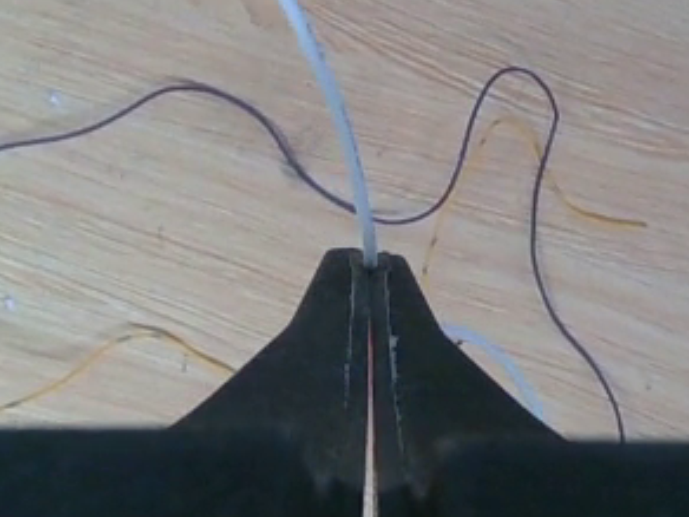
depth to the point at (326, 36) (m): 0.40
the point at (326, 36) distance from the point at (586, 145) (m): 0.13
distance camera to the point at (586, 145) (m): 0.42
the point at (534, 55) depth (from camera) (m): 0.41
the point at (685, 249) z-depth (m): 0.43
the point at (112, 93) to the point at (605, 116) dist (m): 0.22
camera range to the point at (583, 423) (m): 0.42
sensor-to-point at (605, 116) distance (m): 0.42
